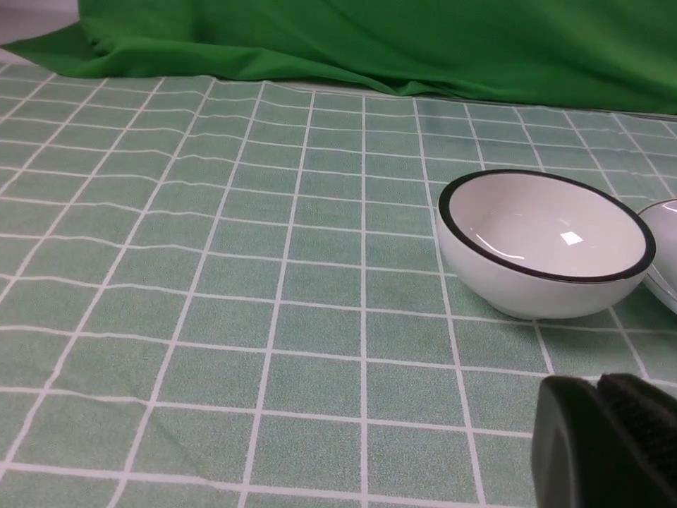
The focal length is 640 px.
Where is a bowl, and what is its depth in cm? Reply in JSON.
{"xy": [548, 248], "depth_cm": 38.2}
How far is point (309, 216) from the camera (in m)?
0.43
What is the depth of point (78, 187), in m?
0.44
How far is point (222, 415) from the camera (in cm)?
28.7
